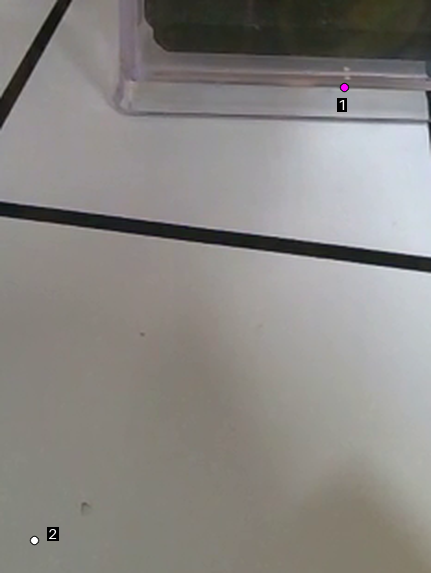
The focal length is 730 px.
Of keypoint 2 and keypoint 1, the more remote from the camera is keypoint 1.
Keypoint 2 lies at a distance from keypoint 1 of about 121 mm.
